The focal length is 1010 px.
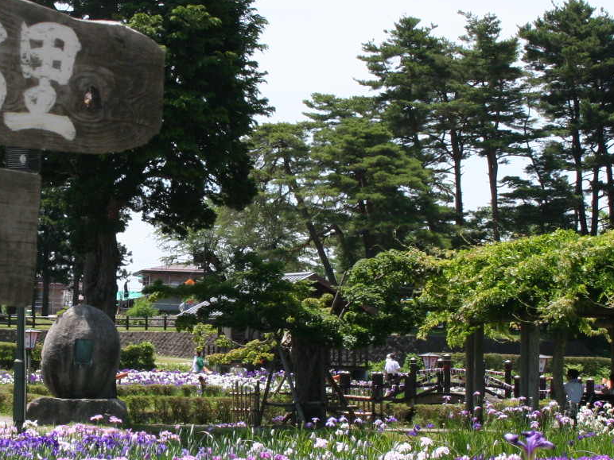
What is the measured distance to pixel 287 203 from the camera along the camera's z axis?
141 feet

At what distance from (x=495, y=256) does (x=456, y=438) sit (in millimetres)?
5278

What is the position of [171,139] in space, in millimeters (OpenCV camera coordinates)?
(-2896, -1933, 21408)

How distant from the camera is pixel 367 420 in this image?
13339mm

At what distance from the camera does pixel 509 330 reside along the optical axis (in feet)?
58.3

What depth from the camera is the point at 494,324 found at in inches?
620

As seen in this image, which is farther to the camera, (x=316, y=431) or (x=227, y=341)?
(x=227, y=341)

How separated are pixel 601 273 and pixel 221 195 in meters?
12.5

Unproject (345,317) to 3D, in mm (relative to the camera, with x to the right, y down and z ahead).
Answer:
(585, 1365, 15786)

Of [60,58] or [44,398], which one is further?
[44,398]

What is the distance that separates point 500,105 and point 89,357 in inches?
1287

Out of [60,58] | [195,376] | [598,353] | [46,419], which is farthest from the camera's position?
[598,353]

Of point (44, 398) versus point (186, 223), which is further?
point (186, 223)

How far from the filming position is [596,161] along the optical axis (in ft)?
142

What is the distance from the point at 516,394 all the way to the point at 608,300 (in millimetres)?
8884

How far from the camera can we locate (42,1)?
2499 cm

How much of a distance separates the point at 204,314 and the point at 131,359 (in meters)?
17.6

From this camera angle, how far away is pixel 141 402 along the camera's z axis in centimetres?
1758

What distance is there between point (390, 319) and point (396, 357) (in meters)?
24.7

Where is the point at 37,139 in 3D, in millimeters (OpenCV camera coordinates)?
(-643, -218, 2366)

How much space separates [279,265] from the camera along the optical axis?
15.3m

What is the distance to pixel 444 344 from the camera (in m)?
43.5

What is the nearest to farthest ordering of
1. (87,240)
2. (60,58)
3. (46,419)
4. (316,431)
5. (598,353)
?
1. (60,58)
2. (316,431)
3. (46,419)
4. (87,240)
5. (598,353)
